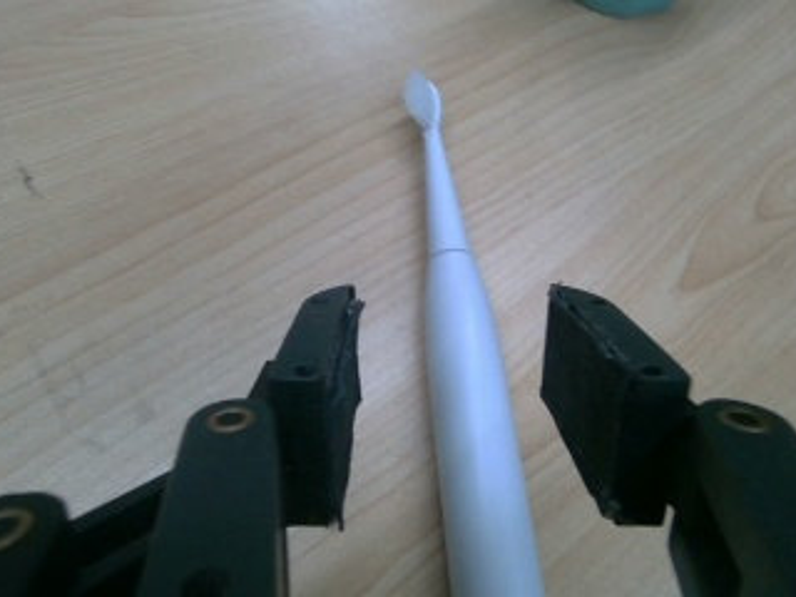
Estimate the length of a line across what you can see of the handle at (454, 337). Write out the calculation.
Physical size ~ 2.3 cm
Opposite edges: (425, 342), (497, 332)
Apparent size = sqrt((497 - 425)**2 + (342 - 332)**2) = 73 px
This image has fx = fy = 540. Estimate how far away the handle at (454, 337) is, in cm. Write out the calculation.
Distance = focal length * physical size / apparent size = 540 * 2.3 / 73 = 17.0 cm
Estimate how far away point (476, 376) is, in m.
0.165
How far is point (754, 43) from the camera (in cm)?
27.5
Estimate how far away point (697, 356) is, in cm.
19.8
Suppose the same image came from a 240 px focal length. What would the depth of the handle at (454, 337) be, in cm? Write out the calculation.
Distance = focal length * physical size / apparent size = 240 * 2.3 / 73 = 7.6 cm
